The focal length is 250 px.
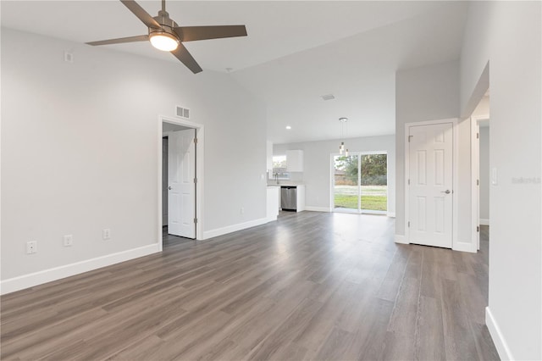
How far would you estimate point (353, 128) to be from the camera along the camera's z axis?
24.6 feet

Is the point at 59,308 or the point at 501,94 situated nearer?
the point at 501,94

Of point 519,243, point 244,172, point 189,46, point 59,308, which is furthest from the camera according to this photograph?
point 244,172

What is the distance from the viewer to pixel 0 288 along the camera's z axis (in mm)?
2477

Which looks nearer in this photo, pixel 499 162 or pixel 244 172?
pixel 499 162

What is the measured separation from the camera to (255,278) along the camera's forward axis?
9.37ft

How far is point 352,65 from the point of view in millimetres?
4324

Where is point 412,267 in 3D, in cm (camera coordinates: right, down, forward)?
(181, 111, 320)

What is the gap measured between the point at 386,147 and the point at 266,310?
283 inches

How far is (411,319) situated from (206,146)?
12.9 feet

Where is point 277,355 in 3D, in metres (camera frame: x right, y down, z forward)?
(0.04, 1.12, 1.61)

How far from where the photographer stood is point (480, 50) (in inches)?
89.5

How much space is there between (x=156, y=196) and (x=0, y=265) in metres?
1.75

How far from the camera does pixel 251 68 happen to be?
471 centimetres

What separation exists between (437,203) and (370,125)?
369 centimetres

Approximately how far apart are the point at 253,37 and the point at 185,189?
9.38ft

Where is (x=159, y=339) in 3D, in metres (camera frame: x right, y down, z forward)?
(-0.79, 1.12, 1.77)

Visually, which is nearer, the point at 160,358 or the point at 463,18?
the point at 160,358

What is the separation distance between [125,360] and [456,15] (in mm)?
4555

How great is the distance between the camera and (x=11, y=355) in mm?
1610

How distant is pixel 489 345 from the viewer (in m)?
1.70

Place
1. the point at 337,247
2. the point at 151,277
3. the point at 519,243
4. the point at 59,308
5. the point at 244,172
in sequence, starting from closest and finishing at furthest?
1. the point at 519,243
2. the point at 59,308
3. the point at 151,277
4. the point at 337,247
5. the point at 244,172

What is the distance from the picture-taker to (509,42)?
1491mm
